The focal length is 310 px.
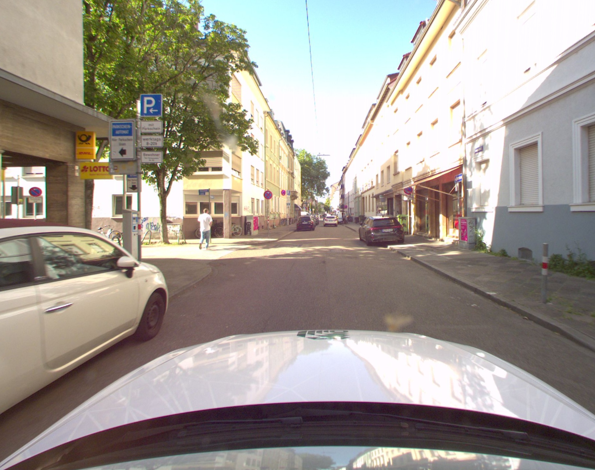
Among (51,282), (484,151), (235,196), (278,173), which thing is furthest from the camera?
(278,173)

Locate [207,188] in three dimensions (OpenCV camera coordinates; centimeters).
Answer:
(-555, -293, 1994)

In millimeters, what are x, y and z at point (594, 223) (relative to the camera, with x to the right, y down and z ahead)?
(6375, -247, 6299)

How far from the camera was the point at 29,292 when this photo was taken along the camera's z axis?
2503 mm

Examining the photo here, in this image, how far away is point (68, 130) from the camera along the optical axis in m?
7.52

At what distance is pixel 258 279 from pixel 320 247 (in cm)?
670

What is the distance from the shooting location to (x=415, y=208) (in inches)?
764

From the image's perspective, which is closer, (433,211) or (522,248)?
(522,248)

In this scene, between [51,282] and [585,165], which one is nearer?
[51,282]

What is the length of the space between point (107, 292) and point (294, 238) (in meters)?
17.7

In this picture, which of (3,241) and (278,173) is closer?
(3,241)

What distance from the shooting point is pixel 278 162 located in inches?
1592

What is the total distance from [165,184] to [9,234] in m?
18.6

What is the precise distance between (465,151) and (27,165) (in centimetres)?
1417

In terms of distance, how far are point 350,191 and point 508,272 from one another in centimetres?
5870

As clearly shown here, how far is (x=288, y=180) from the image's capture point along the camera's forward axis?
5056 cm

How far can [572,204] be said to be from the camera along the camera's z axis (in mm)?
6782

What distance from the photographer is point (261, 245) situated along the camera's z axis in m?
16.1

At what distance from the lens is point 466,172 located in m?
12.1

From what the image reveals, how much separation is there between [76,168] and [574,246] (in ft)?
38.8

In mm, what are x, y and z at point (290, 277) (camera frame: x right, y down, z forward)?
(-138, 984, 7615)

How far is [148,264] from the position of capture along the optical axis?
4140mm

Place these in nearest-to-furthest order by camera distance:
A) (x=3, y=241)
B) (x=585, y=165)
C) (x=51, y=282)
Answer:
(x=3, y=241) → (x=51, y=282) → (x=585, y=165)
